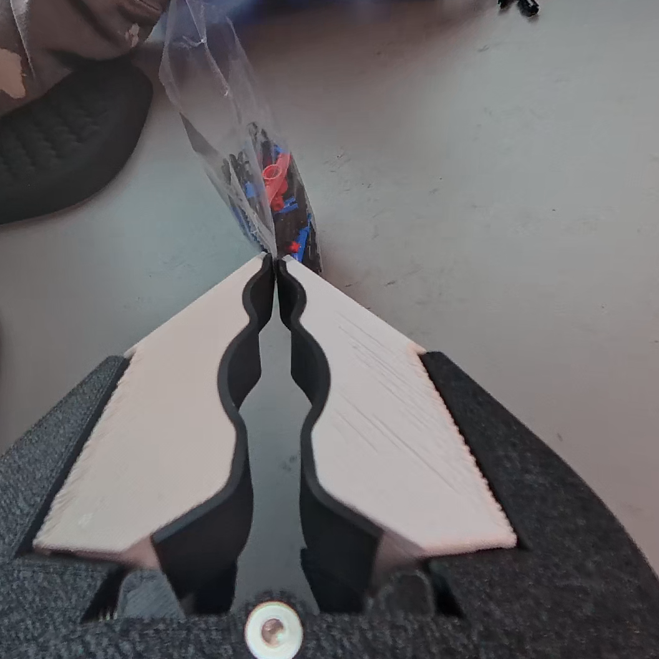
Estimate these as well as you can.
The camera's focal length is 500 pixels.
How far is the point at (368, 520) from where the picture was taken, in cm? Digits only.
6.9
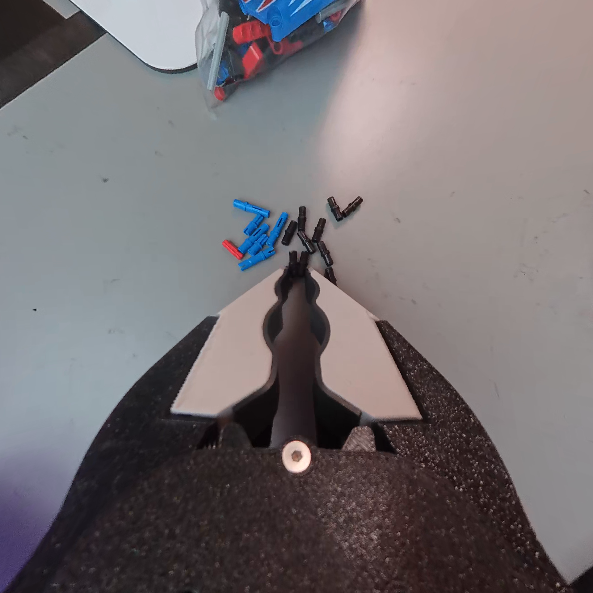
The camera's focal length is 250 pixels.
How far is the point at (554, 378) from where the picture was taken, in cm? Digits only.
14.4
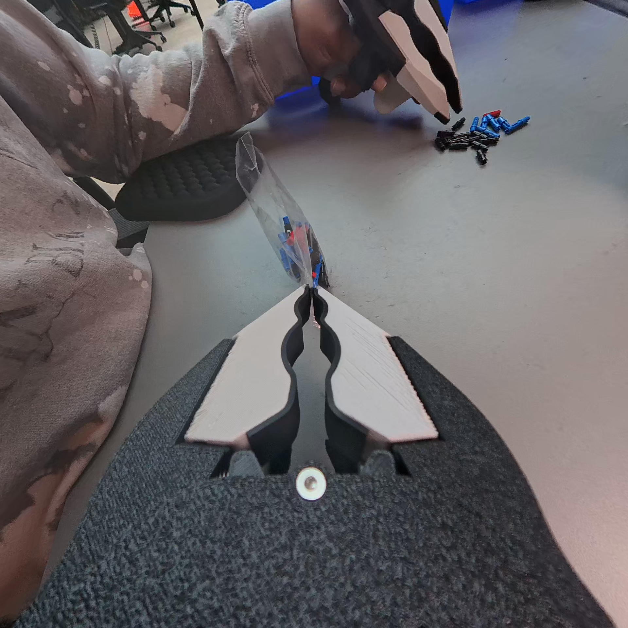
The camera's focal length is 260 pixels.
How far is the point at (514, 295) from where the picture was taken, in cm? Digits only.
17.4
